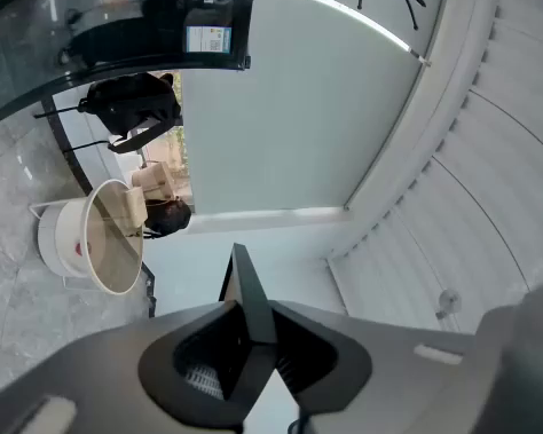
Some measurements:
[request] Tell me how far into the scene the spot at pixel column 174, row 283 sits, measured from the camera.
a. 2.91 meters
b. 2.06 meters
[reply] b. 2.06 meters
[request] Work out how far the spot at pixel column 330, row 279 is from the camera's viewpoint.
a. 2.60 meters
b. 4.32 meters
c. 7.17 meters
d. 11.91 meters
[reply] a. 2.60 meters
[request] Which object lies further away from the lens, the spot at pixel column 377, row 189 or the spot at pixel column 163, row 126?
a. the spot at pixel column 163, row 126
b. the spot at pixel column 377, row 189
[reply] b. the spot at pixel column 377, row 189
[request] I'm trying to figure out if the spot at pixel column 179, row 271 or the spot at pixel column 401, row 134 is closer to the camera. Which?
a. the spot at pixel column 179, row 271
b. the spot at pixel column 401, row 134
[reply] b. the spot at pixel column 401, row 134
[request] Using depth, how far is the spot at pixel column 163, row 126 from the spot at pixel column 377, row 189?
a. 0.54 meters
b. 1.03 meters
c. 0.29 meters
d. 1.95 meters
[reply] d. 1.95 meters
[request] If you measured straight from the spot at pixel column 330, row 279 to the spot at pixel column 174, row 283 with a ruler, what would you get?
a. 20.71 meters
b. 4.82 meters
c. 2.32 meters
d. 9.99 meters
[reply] c. 2.32 meters
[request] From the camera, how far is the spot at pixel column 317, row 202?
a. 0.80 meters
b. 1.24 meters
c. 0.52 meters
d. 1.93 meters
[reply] d. 1.93 meters
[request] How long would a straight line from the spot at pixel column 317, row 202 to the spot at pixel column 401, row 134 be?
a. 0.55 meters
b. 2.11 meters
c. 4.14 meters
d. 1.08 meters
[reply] d. 1.08 meters
